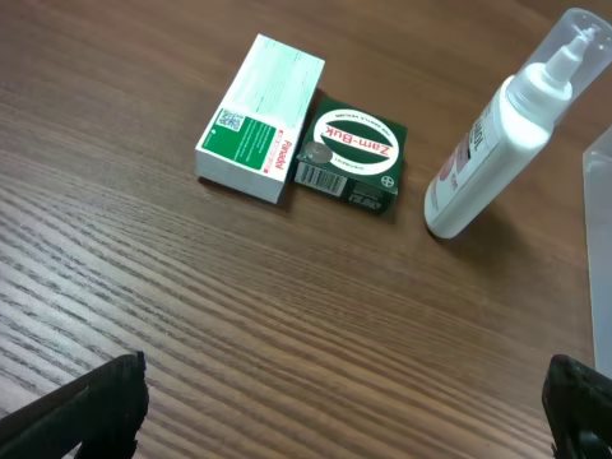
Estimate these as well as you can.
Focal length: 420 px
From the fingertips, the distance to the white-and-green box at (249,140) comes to 17.3 cm.
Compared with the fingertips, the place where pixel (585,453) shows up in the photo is lower.
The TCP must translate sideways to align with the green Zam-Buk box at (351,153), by 0.3 cm right.
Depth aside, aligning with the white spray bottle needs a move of 8.1 cm right and 2.8 cm up.
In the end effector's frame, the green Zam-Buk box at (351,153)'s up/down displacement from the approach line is 0.2 cm up.
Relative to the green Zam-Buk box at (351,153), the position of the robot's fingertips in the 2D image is lower.
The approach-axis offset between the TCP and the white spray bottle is 13.0 cm.
